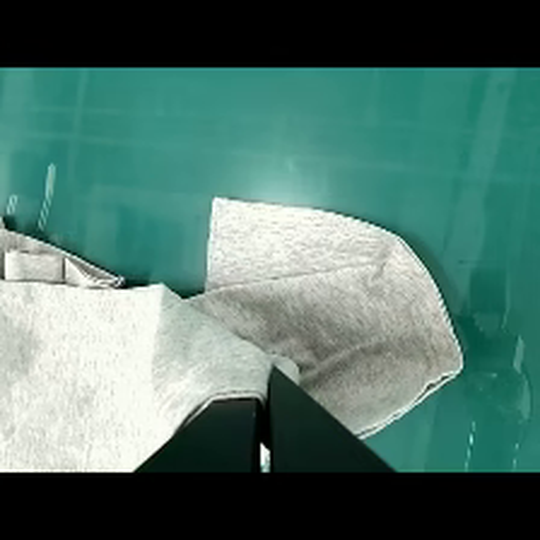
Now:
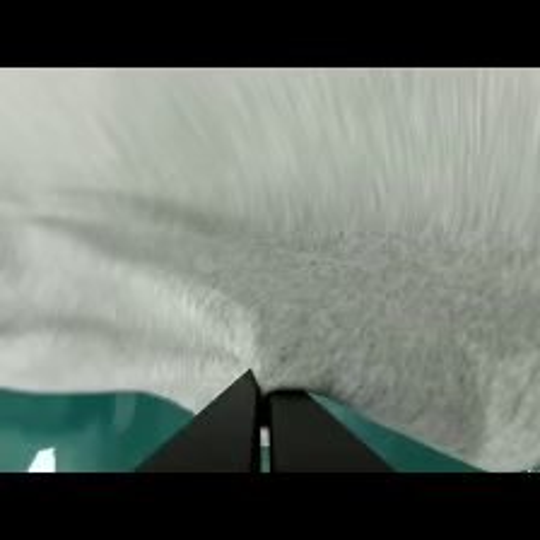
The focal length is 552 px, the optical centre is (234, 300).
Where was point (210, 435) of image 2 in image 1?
on the gripper
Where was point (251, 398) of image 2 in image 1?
on the gripper
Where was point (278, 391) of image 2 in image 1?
on the gripper
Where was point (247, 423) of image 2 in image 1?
on the gripper
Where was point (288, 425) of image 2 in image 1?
on the gripper
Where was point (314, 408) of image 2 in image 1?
on the gripper
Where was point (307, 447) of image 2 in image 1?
on the gripper
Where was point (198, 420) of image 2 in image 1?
on the gripper
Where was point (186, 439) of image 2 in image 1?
on the gripper
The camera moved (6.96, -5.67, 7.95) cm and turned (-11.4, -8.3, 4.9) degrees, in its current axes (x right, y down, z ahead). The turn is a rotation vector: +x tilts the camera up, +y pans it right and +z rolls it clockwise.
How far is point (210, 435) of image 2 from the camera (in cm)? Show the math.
In image 1: it moves with the camera, so can't triangulate
Estimated depth ≈ 11.8 cm
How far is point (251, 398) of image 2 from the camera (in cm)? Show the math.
In image 1: it moves with the camera, so can't triangulate
Estimated depth ≈ 14.0 cm
